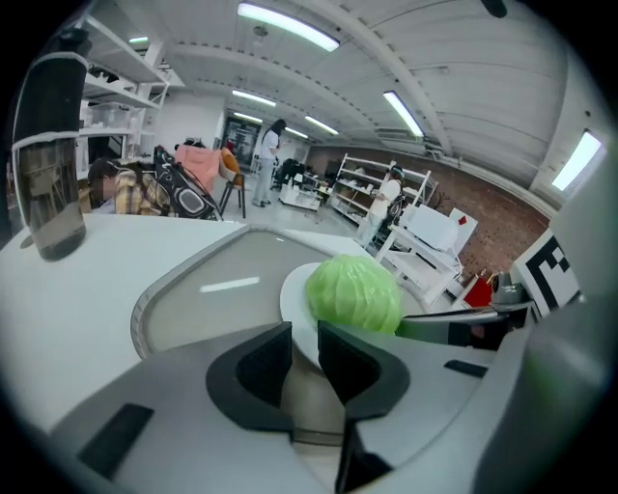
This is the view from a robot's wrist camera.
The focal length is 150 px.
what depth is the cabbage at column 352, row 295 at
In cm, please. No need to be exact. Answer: Close to 11 centimeters.
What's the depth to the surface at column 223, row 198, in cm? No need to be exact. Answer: Looks like 214 centimeters.
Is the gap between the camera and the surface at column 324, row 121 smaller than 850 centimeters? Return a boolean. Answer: True
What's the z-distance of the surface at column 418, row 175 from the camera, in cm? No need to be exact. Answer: Approximately 244 centimeters.
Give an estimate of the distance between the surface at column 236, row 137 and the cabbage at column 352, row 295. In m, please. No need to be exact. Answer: Roughly 6.85 meters.
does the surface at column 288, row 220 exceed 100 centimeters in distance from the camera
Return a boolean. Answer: True
